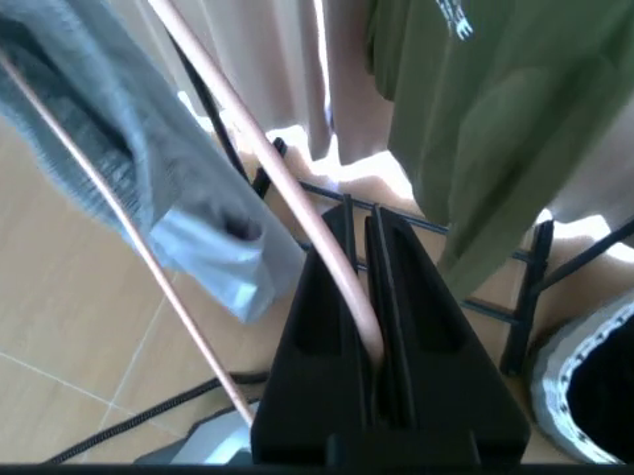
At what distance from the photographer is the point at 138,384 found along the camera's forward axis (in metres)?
0.983

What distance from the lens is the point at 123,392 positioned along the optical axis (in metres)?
0.981

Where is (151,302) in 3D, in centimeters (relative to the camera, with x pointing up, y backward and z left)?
(-15.5, -102.9, 39.4)

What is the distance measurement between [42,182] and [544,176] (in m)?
1.217

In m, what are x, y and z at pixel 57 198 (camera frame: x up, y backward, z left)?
(0.101, -1.123, 0.673)

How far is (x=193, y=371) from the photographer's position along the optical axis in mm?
977

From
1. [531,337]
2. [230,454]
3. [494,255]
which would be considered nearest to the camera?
[494,255]

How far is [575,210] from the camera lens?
3.247 ft

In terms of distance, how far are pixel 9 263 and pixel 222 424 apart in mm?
752

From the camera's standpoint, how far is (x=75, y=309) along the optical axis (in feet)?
3.422

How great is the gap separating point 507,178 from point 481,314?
0.716 metres

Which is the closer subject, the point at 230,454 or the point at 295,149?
the point at 230,454

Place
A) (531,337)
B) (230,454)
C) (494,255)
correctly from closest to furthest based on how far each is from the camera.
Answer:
(494,255)
(230,454)
(531,337)

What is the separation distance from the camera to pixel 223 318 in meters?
1.009

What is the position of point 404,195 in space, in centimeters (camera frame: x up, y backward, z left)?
(10.5, -108.6, -22.2)

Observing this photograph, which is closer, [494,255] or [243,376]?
[494,255]

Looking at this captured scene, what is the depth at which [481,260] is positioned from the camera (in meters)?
0.472

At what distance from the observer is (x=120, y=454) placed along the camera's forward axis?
0.945 meters

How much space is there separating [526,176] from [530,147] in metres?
0.026

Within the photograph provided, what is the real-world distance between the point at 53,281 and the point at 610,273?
1340 millimetres

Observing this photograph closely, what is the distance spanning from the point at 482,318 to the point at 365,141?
0.504 meters

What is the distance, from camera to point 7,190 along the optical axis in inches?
44.96
